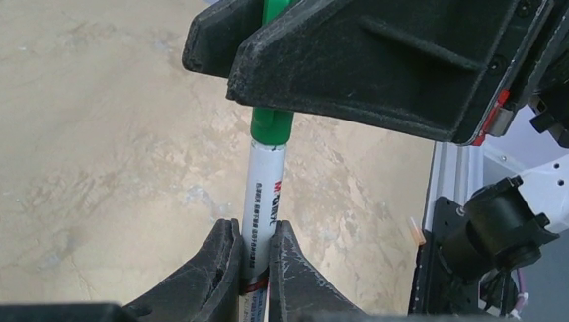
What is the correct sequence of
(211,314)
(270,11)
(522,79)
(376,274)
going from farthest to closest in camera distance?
(376,274) → (522,79) → (270,11) → (211,314)

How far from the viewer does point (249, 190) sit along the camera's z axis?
0.118m

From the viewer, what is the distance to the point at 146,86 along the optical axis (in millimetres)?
551

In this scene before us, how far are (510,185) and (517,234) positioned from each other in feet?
0.169

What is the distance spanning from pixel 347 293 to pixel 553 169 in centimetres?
24.9

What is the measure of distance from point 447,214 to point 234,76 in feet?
1.888

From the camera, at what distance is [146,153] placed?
0.489 meters

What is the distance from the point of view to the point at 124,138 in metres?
0.489

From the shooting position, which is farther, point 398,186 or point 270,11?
point 398,186

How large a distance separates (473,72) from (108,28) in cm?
57.5

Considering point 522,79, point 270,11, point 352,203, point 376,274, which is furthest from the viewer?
point 352,203

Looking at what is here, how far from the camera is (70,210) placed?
41.5 centimetres

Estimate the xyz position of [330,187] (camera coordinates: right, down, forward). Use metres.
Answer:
(0.061, 0.035, 0.565)

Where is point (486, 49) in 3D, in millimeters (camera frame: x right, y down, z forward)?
(58, -32, 123)

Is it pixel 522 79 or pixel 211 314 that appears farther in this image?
pixel 522 79

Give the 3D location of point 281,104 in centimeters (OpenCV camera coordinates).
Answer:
(-0.1, -1.3, 9.7)

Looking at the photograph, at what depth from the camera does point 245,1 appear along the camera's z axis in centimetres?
9.9

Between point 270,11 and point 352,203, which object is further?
point 352,203

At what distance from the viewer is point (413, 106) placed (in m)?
0.129

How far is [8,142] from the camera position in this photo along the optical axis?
1.419 feet

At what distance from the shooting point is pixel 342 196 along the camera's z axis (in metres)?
0.564

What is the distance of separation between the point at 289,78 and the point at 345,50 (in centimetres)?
1.8
